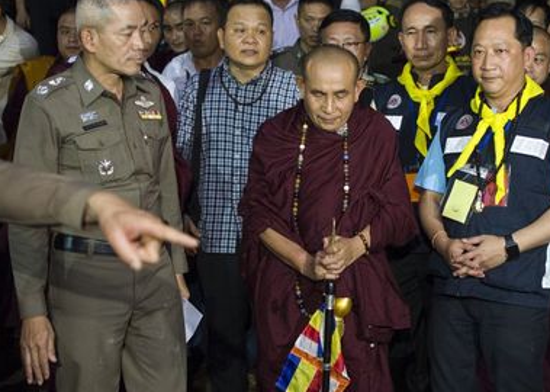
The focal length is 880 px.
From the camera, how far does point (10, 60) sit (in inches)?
203

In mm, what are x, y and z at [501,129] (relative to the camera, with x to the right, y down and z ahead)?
(919, -267, 3612)

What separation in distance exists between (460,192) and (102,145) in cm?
146

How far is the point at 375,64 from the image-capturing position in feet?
20.6

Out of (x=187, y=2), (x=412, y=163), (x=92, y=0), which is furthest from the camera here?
(x=187, y=2)

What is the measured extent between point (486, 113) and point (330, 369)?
124 cm

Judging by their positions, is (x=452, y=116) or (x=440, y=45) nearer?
(x=452, y=116)

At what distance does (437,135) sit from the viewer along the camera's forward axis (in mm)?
3875

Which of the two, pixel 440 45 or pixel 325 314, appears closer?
pixel 325 314

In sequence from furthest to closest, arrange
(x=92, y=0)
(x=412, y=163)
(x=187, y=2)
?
(x=187, y=2), (x=412, y=163), (x=92, y=0)

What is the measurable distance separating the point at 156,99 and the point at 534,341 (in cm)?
184

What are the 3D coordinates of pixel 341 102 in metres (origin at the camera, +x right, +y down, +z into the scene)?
(0.28, -0.39, 3.68)

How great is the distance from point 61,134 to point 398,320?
1.58 meters

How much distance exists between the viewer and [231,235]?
449 centimetres

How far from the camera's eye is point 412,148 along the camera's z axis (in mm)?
4594

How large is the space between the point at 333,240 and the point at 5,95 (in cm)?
255

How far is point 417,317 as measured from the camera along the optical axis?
4.77 meters

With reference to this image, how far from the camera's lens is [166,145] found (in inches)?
147

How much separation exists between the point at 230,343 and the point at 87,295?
4.79ft

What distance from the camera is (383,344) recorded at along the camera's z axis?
12.4 feet

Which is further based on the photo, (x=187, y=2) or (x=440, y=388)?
(x=187, y=2)

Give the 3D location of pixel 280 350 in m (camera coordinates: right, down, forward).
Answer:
(0.02, 0.66, 3.73)

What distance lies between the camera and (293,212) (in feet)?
12.3
